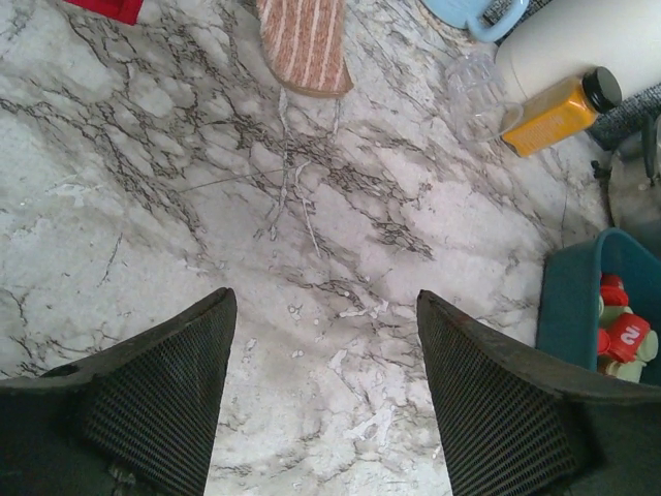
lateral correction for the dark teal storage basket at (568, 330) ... Right
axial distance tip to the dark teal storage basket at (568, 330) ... 4 inches
